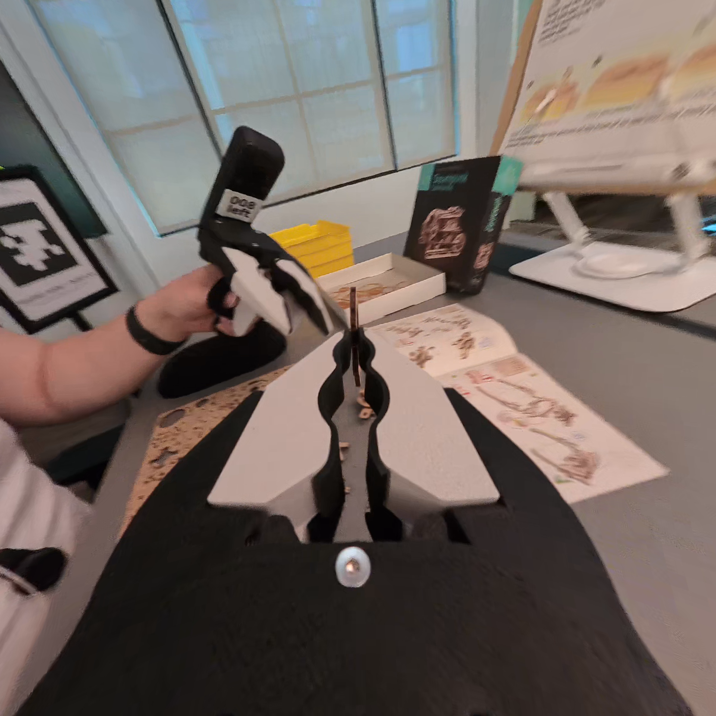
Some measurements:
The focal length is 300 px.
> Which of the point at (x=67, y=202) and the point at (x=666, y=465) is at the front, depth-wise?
The point at (x=666, y=465) is the nearer one.
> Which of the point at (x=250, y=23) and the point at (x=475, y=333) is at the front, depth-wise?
The point at (x=475, y=333) is the nearer one.
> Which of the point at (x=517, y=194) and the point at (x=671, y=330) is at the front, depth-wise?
The point at (x=671, y=330) is the nearer one.
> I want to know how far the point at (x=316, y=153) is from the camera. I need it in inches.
Close to 105.7 in.
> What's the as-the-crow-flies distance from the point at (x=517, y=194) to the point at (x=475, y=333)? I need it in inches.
Just about 141.0 in.
